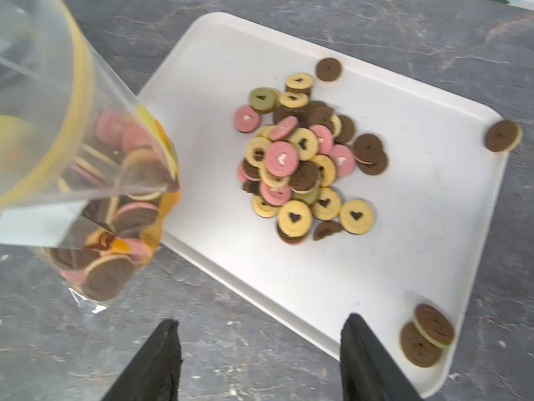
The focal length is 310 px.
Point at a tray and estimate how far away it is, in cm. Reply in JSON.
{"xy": [369, 274], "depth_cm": 28.0}
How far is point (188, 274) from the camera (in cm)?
29.9
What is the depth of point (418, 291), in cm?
27.0
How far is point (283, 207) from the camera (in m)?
0.29
